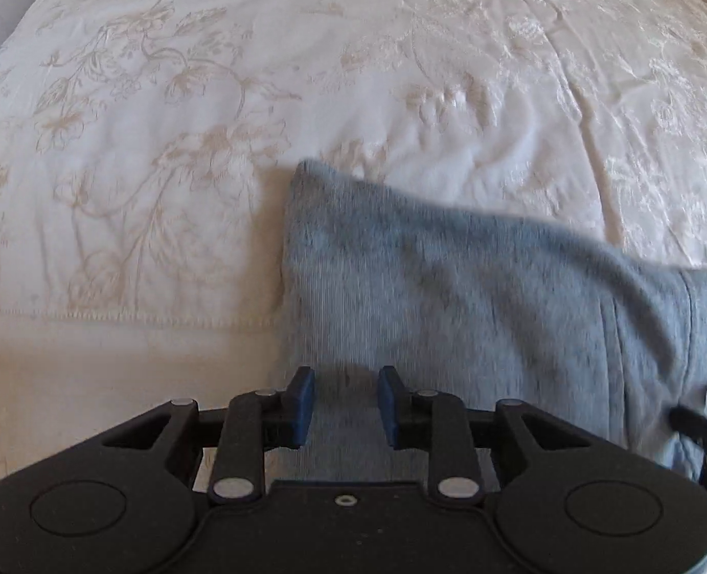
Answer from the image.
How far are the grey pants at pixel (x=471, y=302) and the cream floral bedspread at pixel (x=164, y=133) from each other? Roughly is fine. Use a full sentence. The Euclidean distance from the grey pants at pixel (x=471, y=302) to the cream floral bedspread at pixel (x=164, y=133) measures 24 cm.
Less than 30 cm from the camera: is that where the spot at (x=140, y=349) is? yes
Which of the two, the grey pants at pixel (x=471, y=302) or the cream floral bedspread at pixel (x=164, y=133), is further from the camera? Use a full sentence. Measured from the camera, the farther of the grey pants at pixel (x=471, y=302) and the cream floral bedspread at pixel (x=164, y=133) is the cream floral bedspread.
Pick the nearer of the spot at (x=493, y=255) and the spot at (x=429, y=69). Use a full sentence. In the depth comparison of the spot at (x=493, y=255) and the spot at (x=429, y=69), the closer one is the spot at (x=493, y=255).
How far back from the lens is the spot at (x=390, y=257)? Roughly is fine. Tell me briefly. The scene depth at the spot at (x=390, y=257) is 20 cm.
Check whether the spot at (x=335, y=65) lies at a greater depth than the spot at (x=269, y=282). yes
